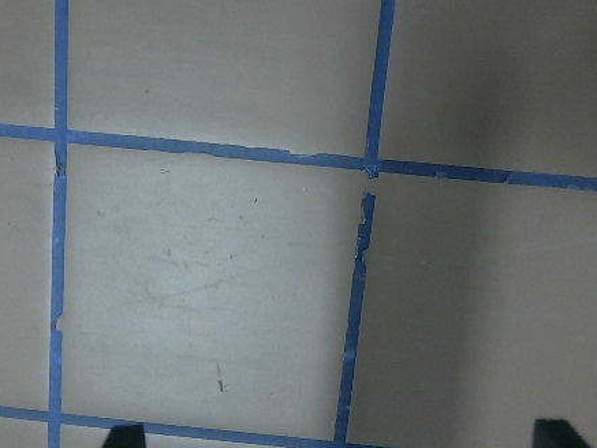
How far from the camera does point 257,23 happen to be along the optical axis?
45.7cm

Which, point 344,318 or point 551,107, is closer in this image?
point 551,107

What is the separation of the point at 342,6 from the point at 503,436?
1.194 ft

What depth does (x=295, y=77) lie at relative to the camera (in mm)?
465

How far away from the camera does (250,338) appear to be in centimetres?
51.1

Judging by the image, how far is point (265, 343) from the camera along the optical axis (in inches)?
20.13

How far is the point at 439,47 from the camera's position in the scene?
458 millimetres

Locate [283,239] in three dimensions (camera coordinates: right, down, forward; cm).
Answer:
(-1.2, 1.2, 49.2)

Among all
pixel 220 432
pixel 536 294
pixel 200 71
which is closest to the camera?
pixel 200 71

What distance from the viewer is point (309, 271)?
1.631ft

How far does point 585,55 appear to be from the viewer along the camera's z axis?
0.457 meters

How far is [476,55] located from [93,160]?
0.296m

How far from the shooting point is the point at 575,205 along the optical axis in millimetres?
481

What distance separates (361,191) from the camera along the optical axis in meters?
0.483

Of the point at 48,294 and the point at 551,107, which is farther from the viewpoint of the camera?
the point at 48,294

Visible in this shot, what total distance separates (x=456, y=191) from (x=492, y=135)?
0.159ft

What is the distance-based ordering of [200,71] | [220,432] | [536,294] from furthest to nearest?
[220,432]
[536,294]
[200,71]

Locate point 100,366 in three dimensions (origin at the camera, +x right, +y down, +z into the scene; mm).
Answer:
(-163, 117, 519)

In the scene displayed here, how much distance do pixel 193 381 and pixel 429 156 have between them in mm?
261

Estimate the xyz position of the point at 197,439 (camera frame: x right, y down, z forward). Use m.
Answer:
(-0.085, 0.180, 0.532)

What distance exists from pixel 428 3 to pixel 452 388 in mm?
299

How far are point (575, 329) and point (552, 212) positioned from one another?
9.7 cm
